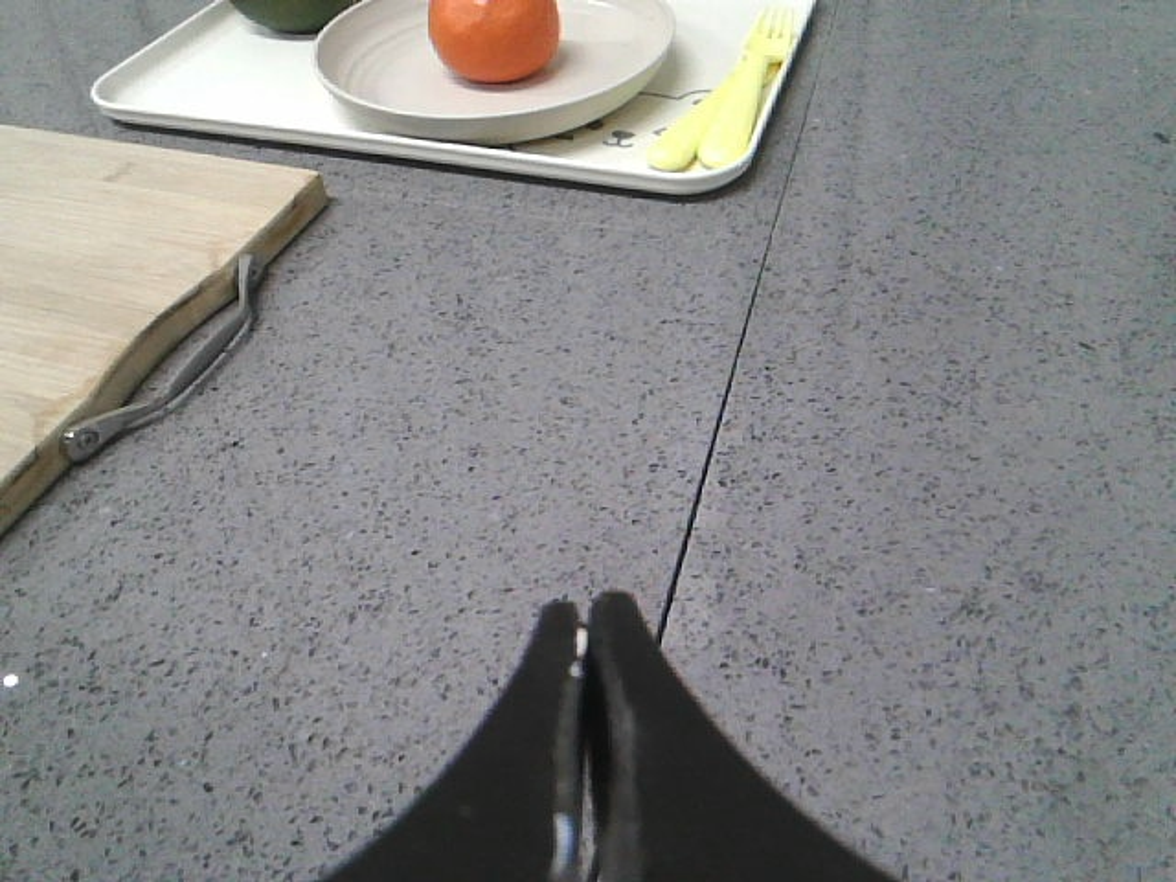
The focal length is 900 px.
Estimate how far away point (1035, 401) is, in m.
0.32
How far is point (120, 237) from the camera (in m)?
0.40
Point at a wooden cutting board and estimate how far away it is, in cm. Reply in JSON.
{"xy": [124, 237], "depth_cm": 39.9}
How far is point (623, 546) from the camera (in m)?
0.29
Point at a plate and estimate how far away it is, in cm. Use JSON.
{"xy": [377, 63], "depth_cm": 53.7}
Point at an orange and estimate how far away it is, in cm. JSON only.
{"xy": [491, 41], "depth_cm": 47.3}
